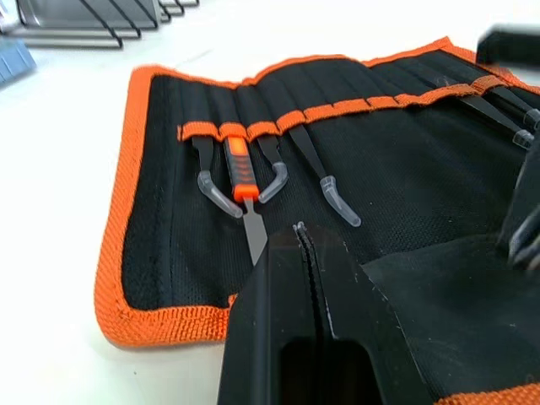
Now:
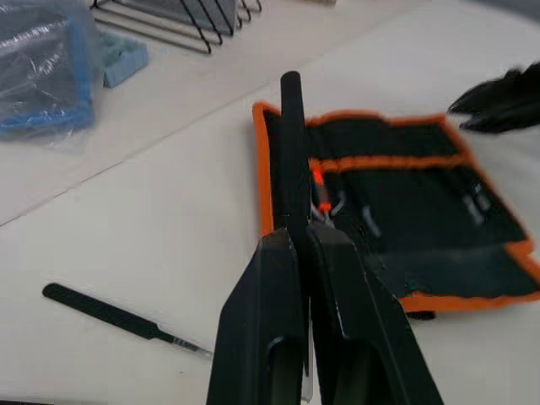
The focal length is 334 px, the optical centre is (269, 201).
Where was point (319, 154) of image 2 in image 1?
[246, 118]
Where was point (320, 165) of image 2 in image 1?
[245, 130]
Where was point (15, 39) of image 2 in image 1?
out of view
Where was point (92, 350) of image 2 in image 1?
out of view
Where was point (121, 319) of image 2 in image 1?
out of view
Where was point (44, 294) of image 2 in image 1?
out of view
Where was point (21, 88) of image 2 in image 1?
out of view
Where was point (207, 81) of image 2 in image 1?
[109, 72]
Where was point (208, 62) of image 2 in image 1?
[119, 56]
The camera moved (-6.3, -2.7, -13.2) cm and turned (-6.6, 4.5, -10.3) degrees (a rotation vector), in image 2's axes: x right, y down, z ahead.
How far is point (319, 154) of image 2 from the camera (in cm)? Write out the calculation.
In image 1: (246, 118)
Lens distortion: small
Without the rotation = (246, 118) rotated by (6.6, -4.5, 10.3) degrees = (238, 70)
Shift in y = 70 − 154 = -84 px
Pixels from centre = 70 − 201 = -131 px
Depth = (focal length × move down − pixels from centre × move ahead) ÷ shift = (334 × (-2.7) − (-131) × (-13.2)) ÷ (-84) = (-901.8 − 1729.2) ÷ (-84) = -2631 ÷ (-84) = 31.3 cm
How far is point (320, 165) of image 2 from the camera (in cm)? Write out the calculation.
In image 1: (245, 130)
Lens distortion: small
Without the rotation = (245, 130) rotated by (6.6, -4.5, 10.3) degrees = (235, 82)
Shift in x = 235 − 320 = -85 px
Pixels from centre = 235 − 269 = -34 px
Depth = (focal length × move right − pixels from centre × move ahead) ÷ shift = (334 × (-6.3) − (-34) × (-13.2)) ÷ (-85) = (-2104.2 − 448.8) ÷ (-85) = -2553 ÷ (-85) = 30.0 cm
